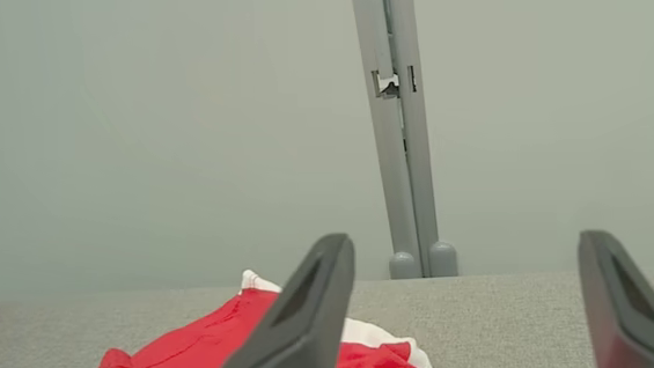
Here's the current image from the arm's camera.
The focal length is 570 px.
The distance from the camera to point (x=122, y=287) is 0.916 metres.
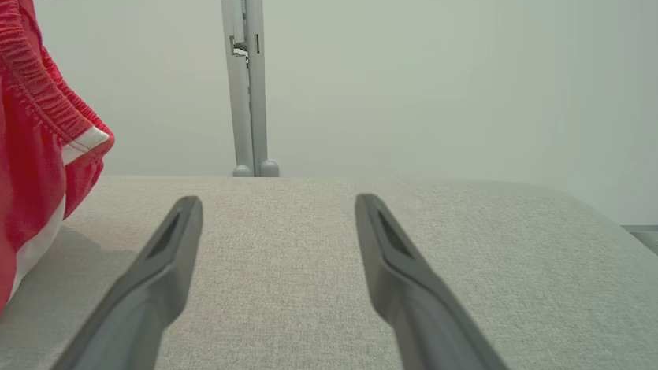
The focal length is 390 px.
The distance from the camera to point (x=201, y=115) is 0.726 metres.
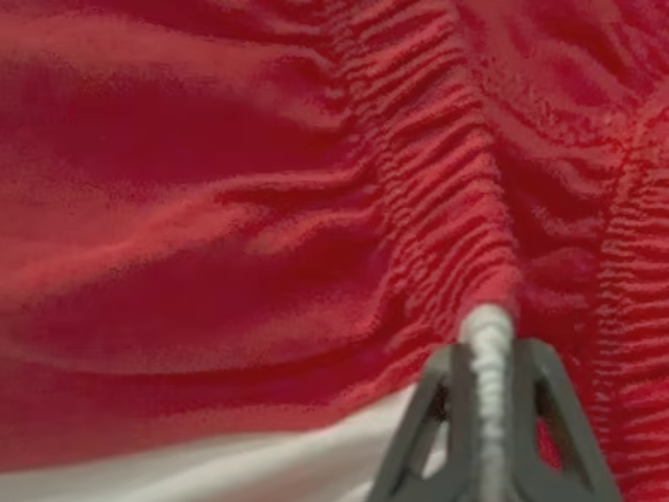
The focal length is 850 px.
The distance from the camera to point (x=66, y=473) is 0.164 metres.
